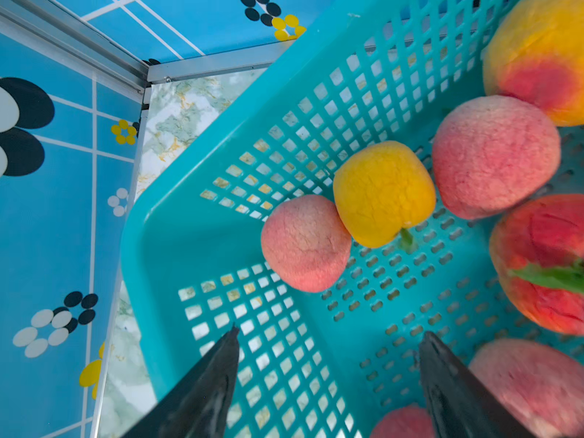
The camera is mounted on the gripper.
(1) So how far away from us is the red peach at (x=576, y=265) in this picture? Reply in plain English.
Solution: I'd estimate 9.6 centimetres.
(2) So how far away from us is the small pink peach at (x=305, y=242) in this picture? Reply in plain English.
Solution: I'd estimate 15.4 centimetres.
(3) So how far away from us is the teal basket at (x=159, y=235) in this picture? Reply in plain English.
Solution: I'd estimate 14.9 centimetres.
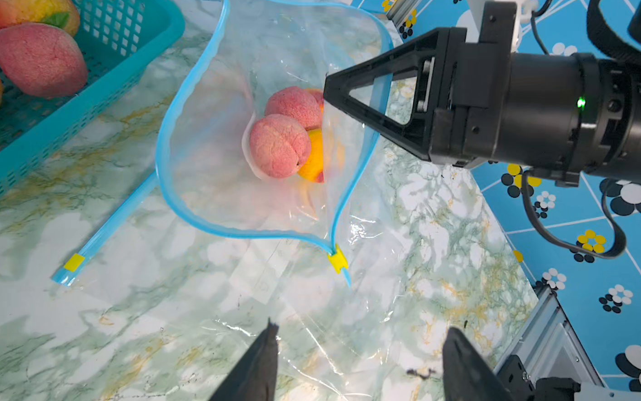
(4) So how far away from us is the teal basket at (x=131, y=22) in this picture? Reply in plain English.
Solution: I'd estimate 35.9 centimetres.
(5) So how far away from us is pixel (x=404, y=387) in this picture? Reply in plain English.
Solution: I'd estimate 43.4 centimetres.
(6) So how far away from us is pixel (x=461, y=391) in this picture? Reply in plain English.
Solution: I'd estimate 7.9 centimetres.
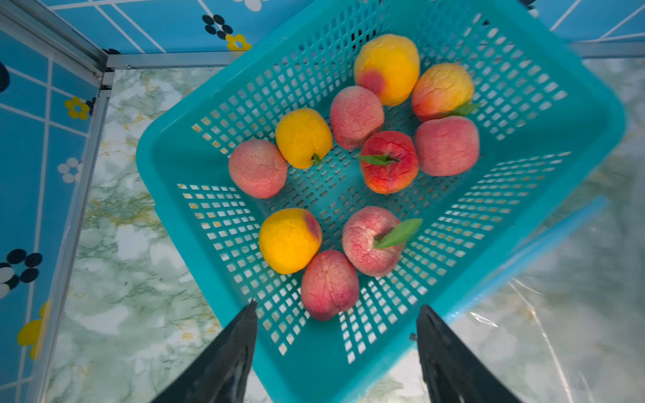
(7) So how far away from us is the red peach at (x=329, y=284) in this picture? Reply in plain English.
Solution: I'd estimate 21.5 centimetres.
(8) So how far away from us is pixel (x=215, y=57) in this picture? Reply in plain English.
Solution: I'd estimate 34.4 centimetres.
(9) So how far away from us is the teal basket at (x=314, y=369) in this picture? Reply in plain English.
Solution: I'd estimate 17.8 centimetres.
